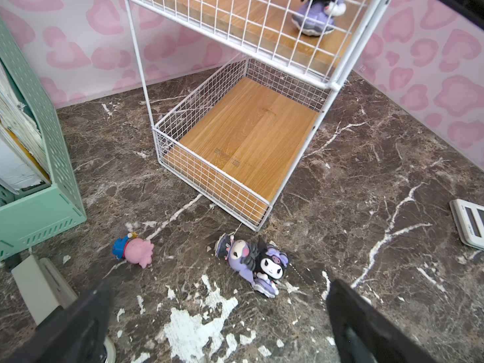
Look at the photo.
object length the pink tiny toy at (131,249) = 5.0 cm
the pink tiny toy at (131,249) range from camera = 28.4 cm
